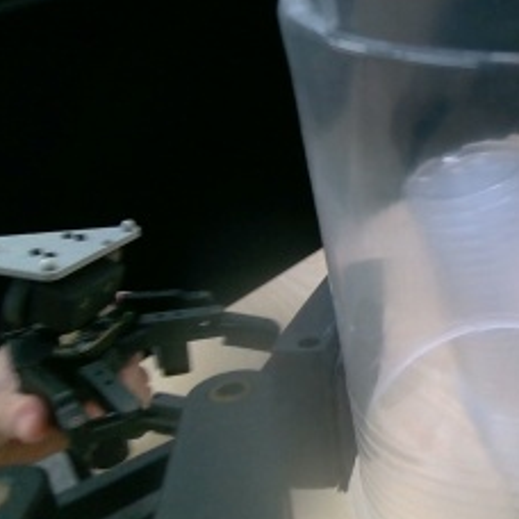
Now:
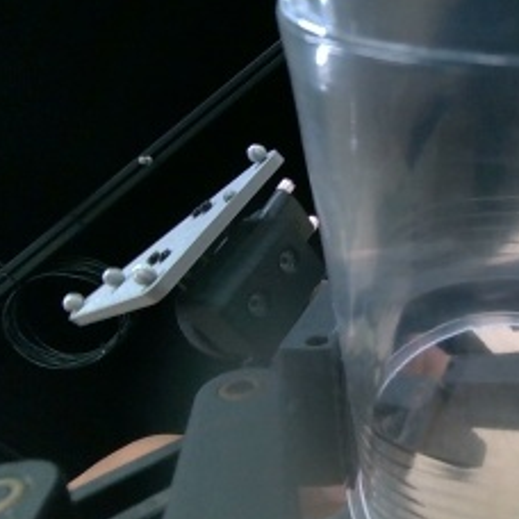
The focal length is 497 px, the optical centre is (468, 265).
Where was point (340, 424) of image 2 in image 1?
moved
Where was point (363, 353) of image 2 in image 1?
moved
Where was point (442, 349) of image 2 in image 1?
moved
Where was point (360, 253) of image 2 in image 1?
moved
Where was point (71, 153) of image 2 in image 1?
out of view
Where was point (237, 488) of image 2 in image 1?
on the gripper
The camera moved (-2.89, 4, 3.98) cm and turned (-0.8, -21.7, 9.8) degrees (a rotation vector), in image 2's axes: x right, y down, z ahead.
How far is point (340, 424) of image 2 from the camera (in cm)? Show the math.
Match in image 1: it moved, so can't triangulate
Depth: about 7.3 cm
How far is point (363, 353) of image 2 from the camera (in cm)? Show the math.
Match in image 1: it moved, so can't triangulate
Depth: about 6.8 cm
